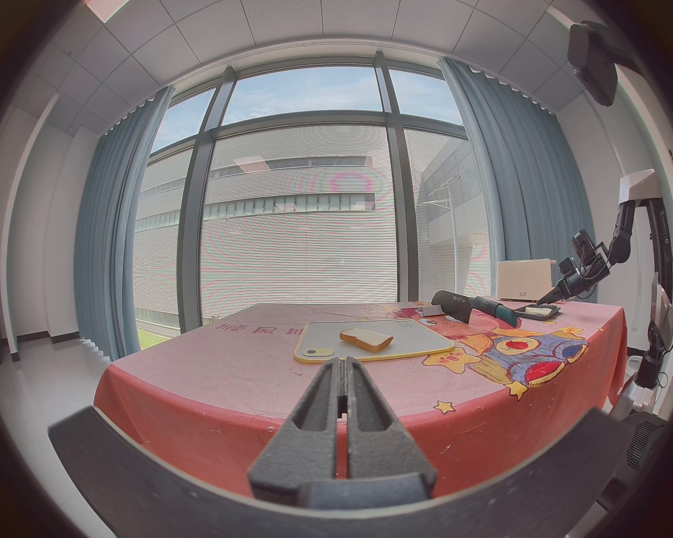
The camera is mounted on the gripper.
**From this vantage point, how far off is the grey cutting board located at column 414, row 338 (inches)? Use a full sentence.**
In this image, the depth of the grey cutting board located at column 414, row 338 is roughly 12.2 in.

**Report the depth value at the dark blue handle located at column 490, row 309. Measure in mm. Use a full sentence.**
From the lens, the dark blue handle located at column 490, row 309 is about 291 mm away.

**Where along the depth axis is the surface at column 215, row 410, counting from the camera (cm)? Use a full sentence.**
The estimated depth of the surface at column 215, row 410 from the camera is 12.3 cm.

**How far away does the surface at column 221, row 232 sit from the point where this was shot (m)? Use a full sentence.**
The surface at column 221, row 232 appears at a camera distance of 1.146 m.

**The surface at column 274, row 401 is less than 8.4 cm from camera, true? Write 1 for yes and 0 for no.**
0

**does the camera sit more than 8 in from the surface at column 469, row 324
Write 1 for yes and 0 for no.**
1

